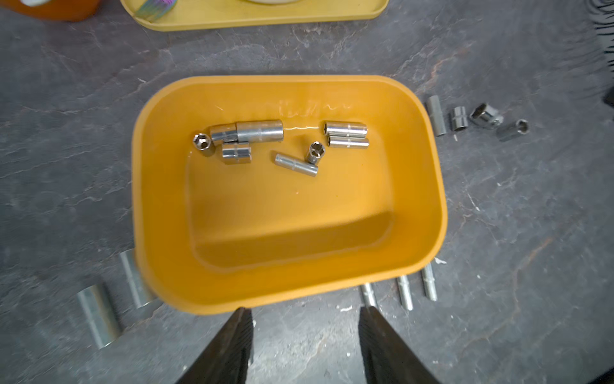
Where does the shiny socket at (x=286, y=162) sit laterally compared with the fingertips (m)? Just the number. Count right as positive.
-0.019
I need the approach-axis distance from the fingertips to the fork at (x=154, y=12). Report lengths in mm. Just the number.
218
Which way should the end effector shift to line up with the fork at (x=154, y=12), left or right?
left
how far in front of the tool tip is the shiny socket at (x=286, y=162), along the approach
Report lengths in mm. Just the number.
152
